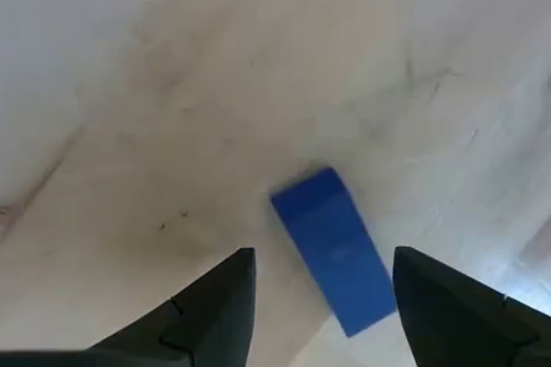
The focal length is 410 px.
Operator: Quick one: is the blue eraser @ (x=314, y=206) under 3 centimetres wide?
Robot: Yes.
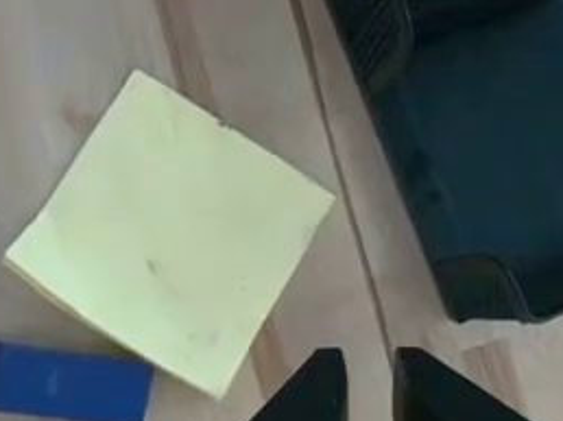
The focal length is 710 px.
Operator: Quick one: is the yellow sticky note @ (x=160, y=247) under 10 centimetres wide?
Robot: Yes.
